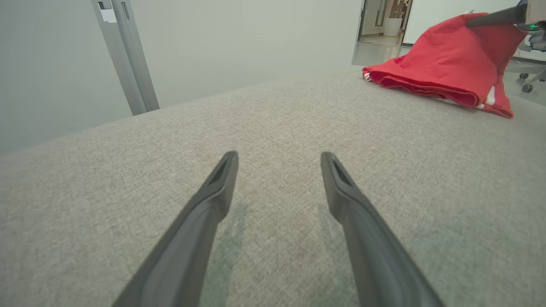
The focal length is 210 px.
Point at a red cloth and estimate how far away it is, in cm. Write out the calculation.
Location: (452, 66)
Edge pixels: (436, 98), (457, 16)
Span in the image = √((457 - 436)² + (98 - 16)²) = 85 px
Actual span ≈ 10.7 cm
Depth = focal length · actual span / span in the image = 210 · 10.7 / 85 = 26.4 cm
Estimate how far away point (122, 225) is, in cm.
10.7
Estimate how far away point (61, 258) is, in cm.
9.1
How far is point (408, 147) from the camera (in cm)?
17.3
